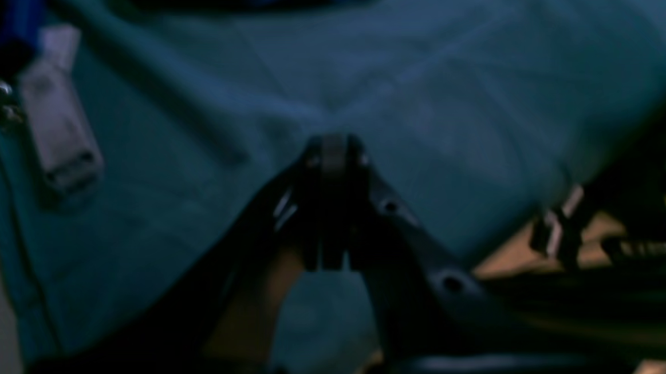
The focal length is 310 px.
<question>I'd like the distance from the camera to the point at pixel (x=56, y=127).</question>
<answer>30.2 cm</answer>
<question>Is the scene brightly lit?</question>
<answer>No, it's dim.</answer>
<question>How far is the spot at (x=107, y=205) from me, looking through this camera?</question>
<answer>28.9 cm</answer>
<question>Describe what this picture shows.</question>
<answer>A dim, blurry view shows a dark gripper over a teal cloth-like surface, with a pale grey object and something blue at the upper left and dark shapes at the lower right.</answer>
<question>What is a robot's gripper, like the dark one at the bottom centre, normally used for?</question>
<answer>It is used for grasping and holding objects.</answer>
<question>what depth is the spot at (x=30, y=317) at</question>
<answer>26.5 cm</answer>
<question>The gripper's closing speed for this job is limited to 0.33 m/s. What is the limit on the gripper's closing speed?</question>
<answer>0.33 m/s</answer>
